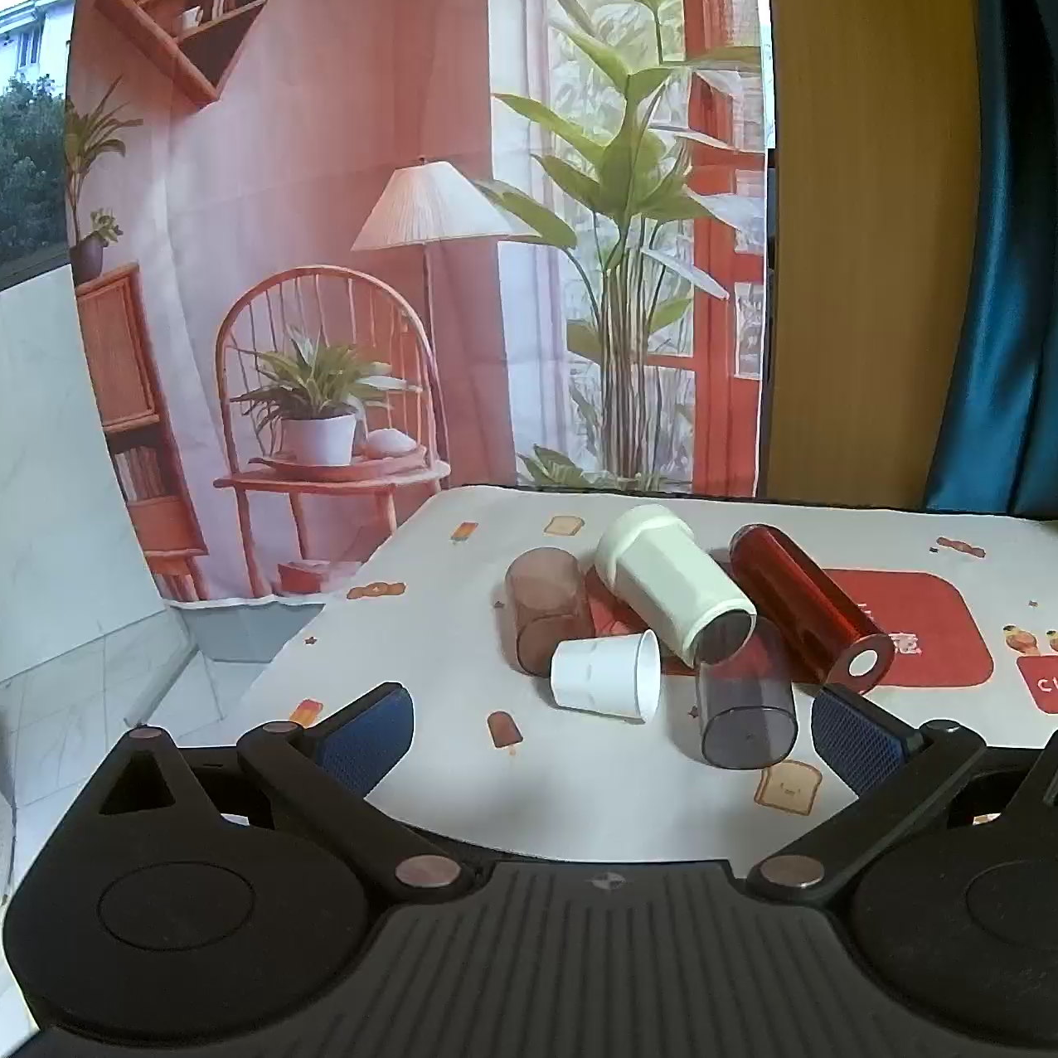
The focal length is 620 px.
[request] To narrow the gap between the small white cup @ (607, 672) and the shiny red cup @ (810, 616) by nudging only the shiny red cup @ (810, 616), which side of the shiny red cup @ (810, 616) do you touch, left or right, in the camera's view?
[reply] right
[request] Rotate the picture so its left edge becomes the top. Is the brown translucent cup @ (546, 608) now above or below the shiny red cup @ (810, 616)?
[reply] above
[request] To drag the dark grey translucent cup @ (746, 712) away from the brown translucent cup @ (546, 608), should I pull it leftward in the picture?
[reply] no
